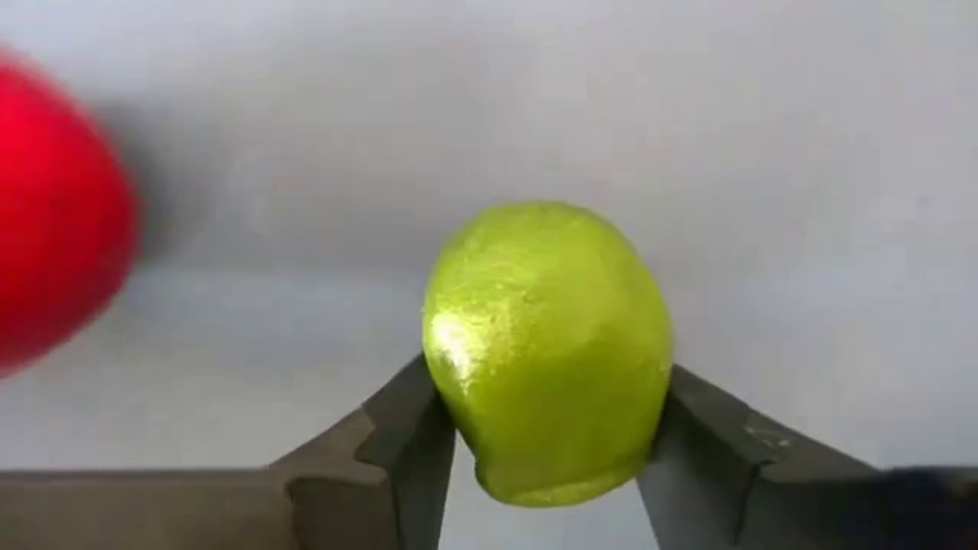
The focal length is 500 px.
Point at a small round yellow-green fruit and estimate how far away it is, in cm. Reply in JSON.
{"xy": [547, 330], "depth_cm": 7.5}
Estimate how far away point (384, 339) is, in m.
0.144
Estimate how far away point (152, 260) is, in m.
0.134
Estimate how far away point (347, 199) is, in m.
0.132
